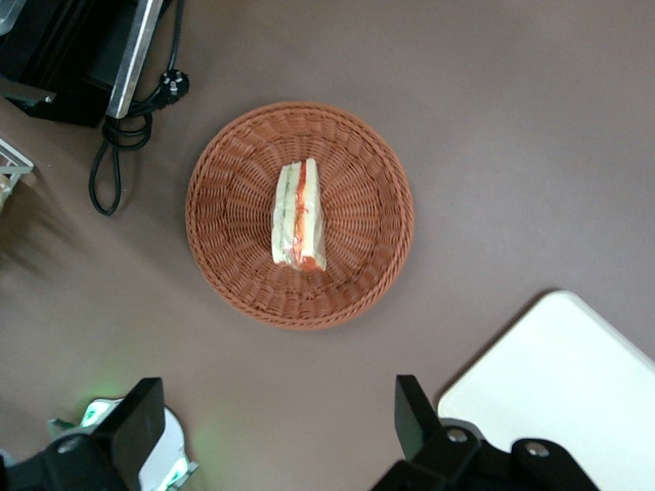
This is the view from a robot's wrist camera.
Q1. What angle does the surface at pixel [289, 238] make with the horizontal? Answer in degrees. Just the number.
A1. 43

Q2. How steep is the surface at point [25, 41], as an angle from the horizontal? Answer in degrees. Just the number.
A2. 8

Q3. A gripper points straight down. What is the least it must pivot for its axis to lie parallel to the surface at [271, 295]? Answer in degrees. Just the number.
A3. 37

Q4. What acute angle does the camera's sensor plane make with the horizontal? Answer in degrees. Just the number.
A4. 11

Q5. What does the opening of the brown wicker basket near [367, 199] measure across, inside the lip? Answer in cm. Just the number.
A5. 27

